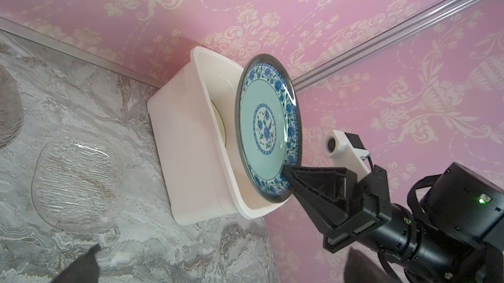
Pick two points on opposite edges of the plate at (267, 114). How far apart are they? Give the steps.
Real size ≈ 15.0 cm
Opposite edges: (263, 54), (273, 201)
Size in the image = √((273 − 263)² + (201 − 54)²) = 147 px
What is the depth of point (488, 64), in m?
0.635
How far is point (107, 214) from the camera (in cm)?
43.7
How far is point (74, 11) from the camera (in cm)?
46.9
